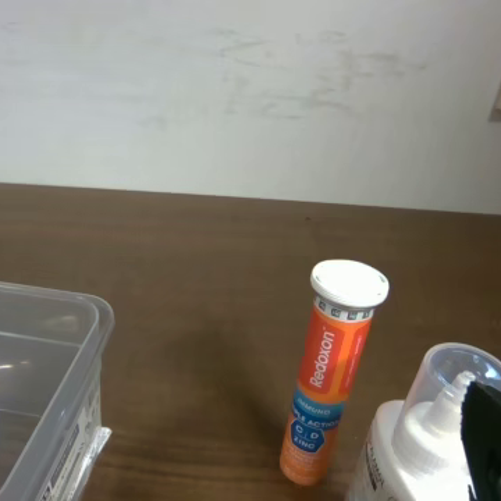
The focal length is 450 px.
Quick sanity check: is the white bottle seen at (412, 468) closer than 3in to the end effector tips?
No
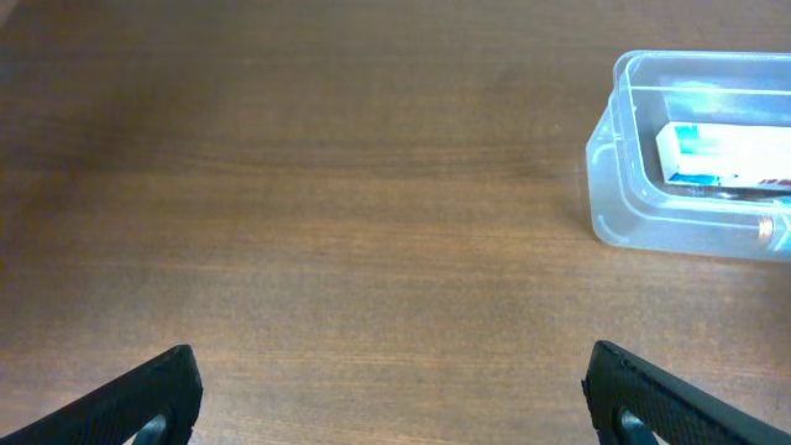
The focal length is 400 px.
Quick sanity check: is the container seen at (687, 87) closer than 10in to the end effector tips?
No
